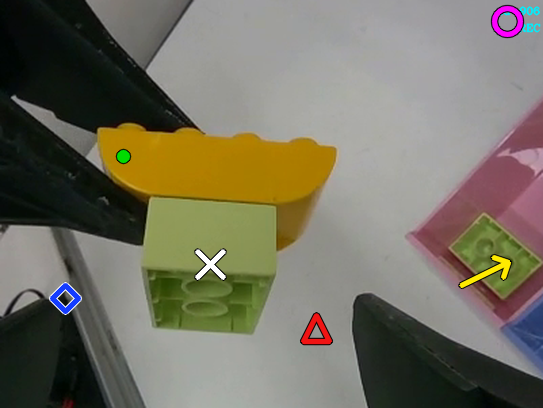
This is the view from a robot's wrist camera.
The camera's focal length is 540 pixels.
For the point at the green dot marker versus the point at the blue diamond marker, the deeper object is the point at the blue diamond marker.
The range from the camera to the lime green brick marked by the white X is 4.9 inches.
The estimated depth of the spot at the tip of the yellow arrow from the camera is 13.2 inches.
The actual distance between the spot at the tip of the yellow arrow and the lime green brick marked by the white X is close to 10.3 inches.
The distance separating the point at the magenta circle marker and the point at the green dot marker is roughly 14.1 inches.
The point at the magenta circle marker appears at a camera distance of 15.9 inches.
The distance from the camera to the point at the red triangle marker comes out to 16.7 inches.
